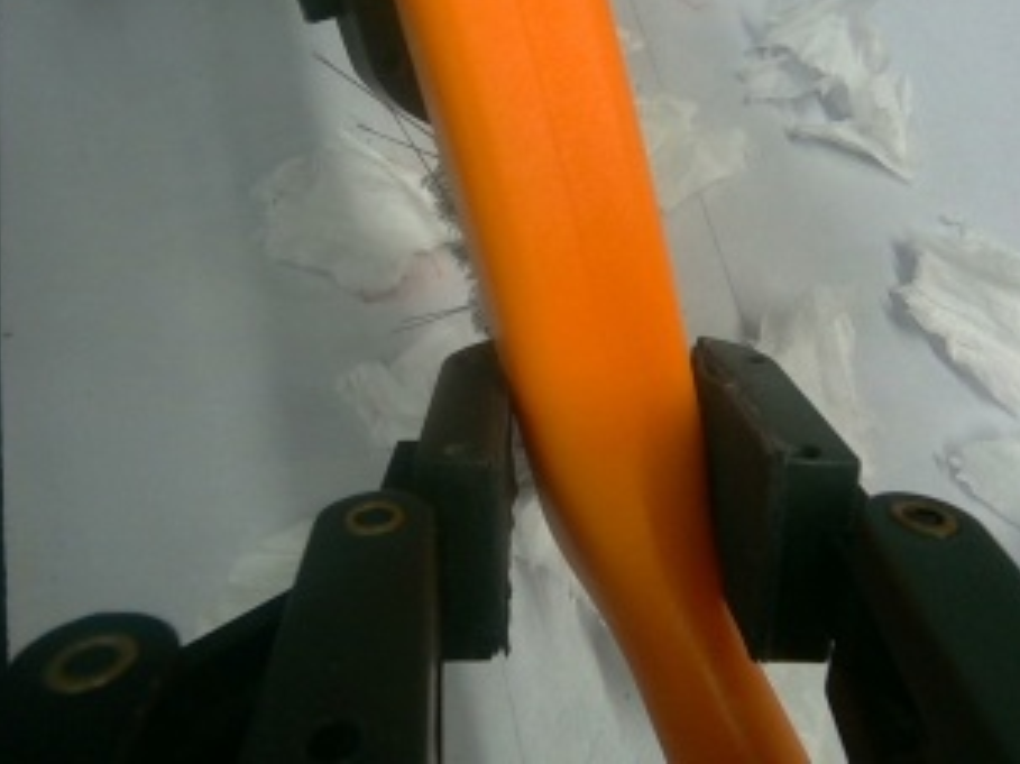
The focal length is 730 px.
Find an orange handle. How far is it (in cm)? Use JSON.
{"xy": [506, 18], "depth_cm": 7.8}
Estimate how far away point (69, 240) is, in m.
0.196
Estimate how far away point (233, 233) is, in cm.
20.4
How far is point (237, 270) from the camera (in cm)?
20.0
